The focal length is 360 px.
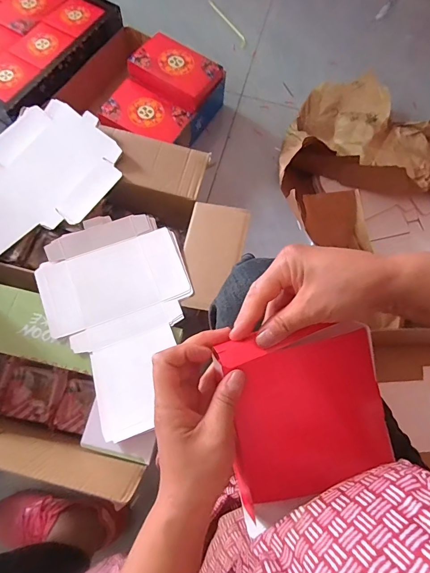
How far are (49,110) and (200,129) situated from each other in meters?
0.383

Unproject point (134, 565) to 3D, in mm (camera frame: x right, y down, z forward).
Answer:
(-55, 190, 243)

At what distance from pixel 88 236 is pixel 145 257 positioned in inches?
4.13

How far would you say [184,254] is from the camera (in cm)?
62.8

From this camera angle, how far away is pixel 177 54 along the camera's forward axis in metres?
0.875

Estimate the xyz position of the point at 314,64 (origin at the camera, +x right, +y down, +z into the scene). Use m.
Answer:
(0.301, -0.675, 1.082)

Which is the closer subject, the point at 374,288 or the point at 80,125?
the point at 374,288

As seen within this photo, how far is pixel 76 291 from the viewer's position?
0.594 m

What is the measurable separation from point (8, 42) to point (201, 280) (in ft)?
2.869

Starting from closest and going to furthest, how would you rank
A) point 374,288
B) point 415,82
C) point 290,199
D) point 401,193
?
point 374,288 → point 290,199 → point 401,193 → point 415,82

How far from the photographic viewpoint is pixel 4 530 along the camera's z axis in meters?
0.612

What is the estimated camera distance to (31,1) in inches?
38.25

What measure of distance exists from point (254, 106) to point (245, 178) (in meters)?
0.256

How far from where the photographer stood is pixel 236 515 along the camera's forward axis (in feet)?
1.180

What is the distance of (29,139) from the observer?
685mm

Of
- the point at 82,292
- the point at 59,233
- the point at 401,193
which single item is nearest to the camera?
the point at 82,292

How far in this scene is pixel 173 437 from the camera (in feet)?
0.841

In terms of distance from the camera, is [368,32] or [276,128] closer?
[276,128]

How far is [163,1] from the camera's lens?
1.193m

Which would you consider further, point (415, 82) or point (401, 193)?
point (415, 82)

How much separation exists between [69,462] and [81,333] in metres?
0.190

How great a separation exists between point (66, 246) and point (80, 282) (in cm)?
7.1

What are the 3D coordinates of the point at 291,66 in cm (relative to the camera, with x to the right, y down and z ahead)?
(23.3, -67.2, 109.0)
